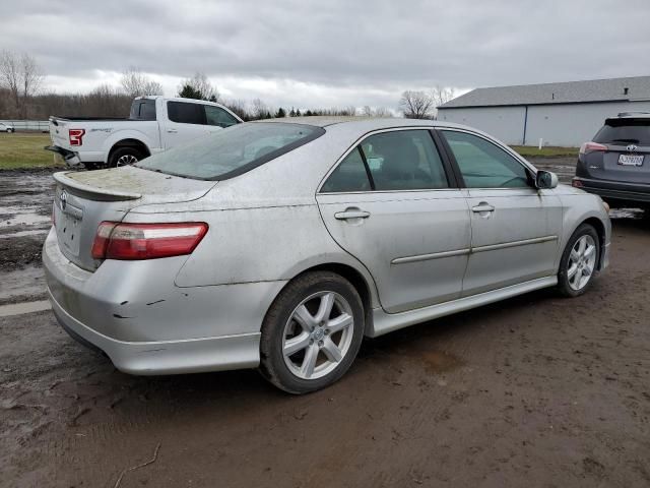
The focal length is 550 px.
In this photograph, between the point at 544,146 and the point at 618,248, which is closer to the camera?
the point at 618,248

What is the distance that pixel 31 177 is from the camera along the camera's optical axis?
13.4 m

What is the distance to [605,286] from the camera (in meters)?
5.39

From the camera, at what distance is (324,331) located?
3105 mm

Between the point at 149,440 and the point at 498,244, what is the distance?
268cm

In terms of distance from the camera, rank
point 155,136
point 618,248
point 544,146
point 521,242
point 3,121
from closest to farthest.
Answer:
point 521,242 → point 618,248 → point 155,136 → point 544,146 → point 3,121

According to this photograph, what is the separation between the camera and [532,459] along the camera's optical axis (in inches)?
101

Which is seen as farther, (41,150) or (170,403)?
(41,150)

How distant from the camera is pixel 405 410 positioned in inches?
117

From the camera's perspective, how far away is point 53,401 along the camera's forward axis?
2.96m

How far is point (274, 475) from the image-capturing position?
242 cm

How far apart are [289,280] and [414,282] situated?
1.00 metres

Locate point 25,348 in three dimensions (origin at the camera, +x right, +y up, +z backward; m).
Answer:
(-1.96, -0.68, -3.58)

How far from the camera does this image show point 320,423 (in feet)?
9.32

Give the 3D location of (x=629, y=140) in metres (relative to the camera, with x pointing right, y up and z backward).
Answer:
(4.50, 1.52, -8.06)

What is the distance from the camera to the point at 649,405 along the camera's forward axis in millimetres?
3064

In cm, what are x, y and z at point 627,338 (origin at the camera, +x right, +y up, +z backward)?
(223, -69, -403)

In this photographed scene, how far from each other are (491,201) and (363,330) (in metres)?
1.45

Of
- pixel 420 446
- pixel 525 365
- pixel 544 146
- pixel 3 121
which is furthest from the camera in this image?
pixel 3 121

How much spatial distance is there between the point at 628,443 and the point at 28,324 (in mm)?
3887

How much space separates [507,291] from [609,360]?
87 centimetres

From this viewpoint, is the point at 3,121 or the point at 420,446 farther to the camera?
the point at 3,121

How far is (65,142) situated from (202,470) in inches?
437
